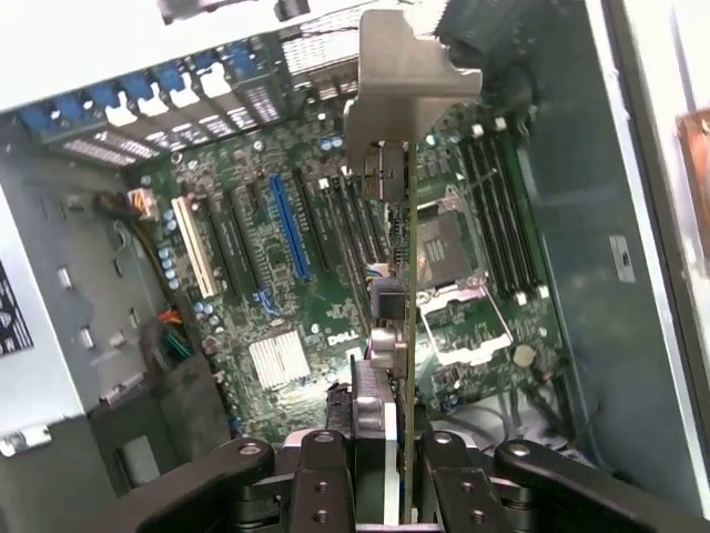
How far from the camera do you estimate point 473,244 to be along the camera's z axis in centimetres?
38.3

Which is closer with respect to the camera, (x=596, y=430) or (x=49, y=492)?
(x=49, y=492)

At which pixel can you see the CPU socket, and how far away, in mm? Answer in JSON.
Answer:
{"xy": [466, 283], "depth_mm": 381}

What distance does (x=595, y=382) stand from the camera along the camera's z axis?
0.359 metres

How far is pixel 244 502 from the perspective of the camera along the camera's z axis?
9.2 centimetres

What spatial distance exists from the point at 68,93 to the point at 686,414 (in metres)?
0.394

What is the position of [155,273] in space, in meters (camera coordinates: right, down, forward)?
(-0.171, 0.002, 0.375)

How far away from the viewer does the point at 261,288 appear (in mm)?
380

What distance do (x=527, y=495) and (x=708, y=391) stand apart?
224mm

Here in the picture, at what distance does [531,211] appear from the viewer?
38.4cm

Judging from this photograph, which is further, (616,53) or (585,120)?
(585,120)

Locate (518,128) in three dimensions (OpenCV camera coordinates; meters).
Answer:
(0.137, -0.120, 0.362)

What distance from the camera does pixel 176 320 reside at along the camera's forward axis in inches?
13.90

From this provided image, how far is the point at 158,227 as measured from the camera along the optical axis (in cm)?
37.5

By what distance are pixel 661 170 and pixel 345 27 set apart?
19.7 centimetres

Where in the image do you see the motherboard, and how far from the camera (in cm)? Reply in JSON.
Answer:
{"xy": [279, 301], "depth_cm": 38.3}

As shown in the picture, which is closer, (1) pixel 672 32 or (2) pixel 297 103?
(2) pixel 297 103

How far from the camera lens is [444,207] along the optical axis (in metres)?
0.378

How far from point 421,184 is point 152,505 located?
33.6 cm

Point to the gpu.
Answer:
[409, 317]
